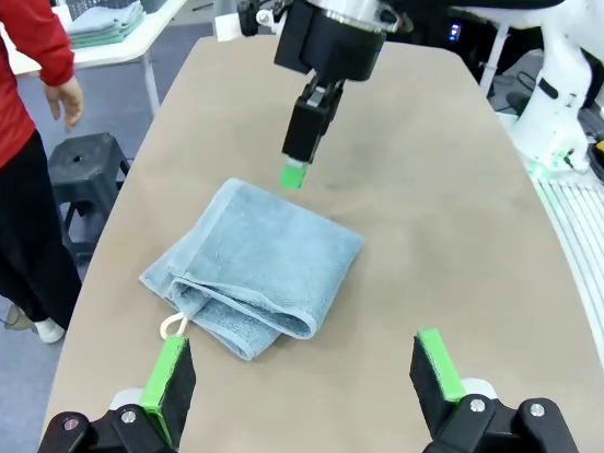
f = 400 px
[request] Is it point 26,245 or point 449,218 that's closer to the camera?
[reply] Point 449,218
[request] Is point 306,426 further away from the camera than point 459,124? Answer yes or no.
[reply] No
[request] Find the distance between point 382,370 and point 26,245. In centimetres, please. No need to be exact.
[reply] 80 centimeters
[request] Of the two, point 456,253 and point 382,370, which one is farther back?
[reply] Point 456,253
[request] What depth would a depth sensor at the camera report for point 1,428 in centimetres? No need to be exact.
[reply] 99 centimeters
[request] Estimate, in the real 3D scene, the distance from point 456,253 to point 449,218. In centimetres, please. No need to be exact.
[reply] 6 centimeters
